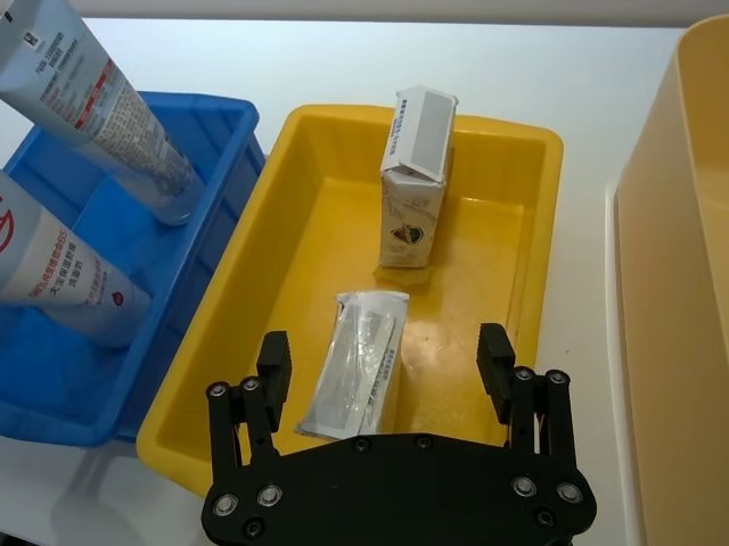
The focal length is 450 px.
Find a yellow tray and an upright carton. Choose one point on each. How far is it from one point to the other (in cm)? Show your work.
Yellow tray: pixel (535, 228), depth: about 24.3 cm
Upright carton: pixel (412, 193), depth: about 23.1 cm
Offset across the image: about 7.0 cm
Depth offset = 24.3 - 23.1 = 1.2 cm
Straight-line distance = sqrt(offset across the image^2 + depth offset^2) = sqrt(7.0^2 + 1.2^2) = 7.1 cm
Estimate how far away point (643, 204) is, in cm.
25.2
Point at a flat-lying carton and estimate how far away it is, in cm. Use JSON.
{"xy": [355, 369], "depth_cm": 18.6}
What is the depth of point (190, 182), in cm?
34.0
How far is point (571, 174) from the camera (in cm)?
34.0
